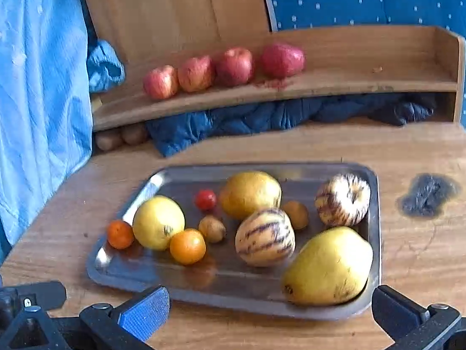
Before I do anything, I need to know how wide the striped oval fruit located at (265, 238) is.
5.1 centimeters
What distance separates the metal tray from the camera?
28.5 centimeters
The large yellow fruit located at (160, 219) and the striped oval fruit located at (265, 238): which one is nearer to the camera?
the striped oval fruit
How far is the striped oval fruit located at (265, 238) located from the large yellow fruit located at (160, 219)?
11.3 centimeters
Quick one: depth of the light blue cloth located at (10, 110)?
37.0 centimeters
